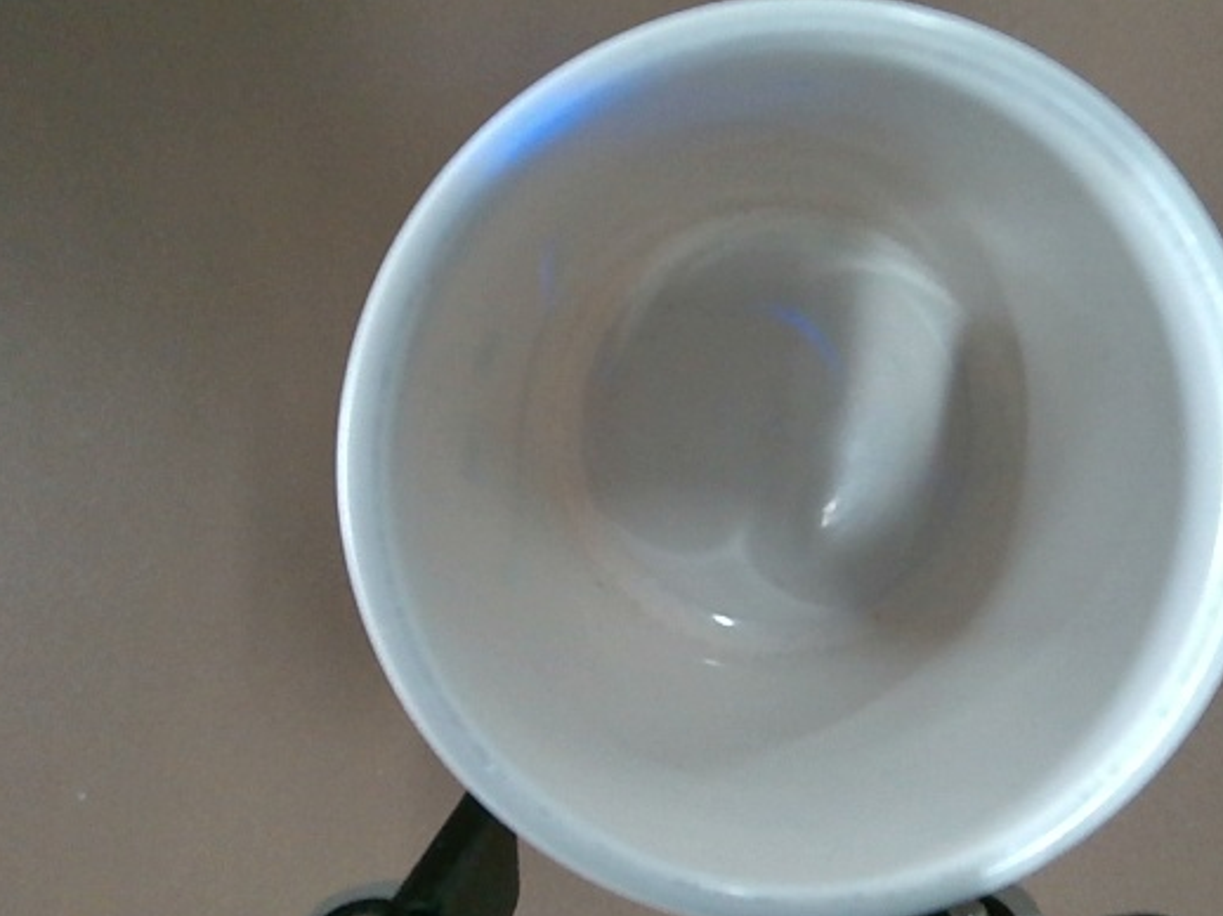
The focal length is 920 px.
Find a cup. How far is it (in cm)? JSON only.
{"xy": [808, 402], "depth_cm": 17.7}
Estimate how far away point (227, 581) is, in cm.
18.1
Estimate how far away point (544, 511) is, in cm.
16.3
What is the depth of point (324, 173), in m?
0.171
